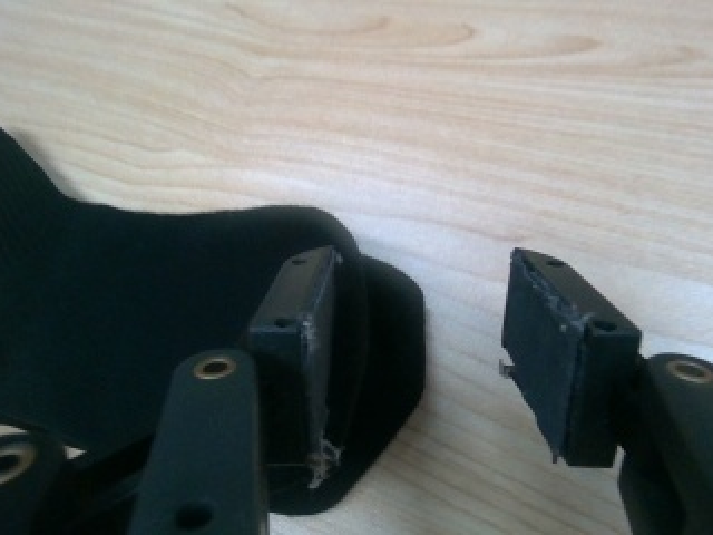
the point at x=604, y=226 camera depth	153 millimeters
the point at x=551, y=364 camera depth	80 millimeters
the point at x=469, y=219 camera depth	166 millimeters
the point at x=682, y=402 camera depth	60 millimeters
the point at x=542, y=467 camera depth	126 millimeters
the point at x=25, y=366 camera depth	179 millimeters
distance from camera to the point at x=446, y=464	132 millimeters
